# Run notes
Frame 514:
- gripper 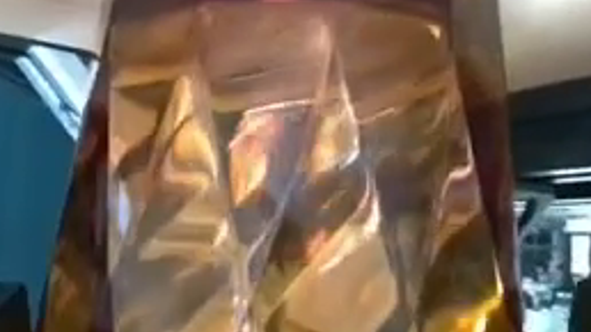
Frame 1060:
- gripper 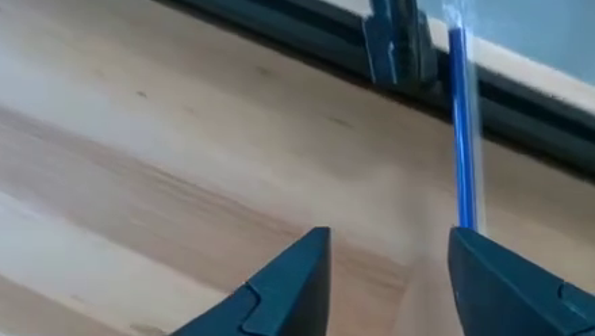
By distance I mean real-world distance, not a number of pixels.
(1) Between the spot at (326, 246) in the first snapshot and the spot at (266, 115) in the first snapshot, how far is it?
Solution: 0.6 in
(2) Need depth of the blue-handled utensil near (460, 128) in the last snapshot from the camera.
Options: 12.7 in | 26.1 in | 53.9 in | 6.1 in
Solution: 6.1 in
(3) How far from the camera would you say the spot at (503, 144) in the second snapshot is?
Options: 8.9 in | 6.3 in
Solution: 6.3 in
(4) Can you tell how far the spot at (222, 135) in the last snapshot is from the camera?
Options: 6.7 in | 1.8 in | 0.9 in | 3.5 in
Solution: 6.7 in
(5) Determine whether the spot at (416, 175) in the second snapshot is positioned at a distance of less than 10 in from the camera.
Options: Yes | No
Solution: Yes
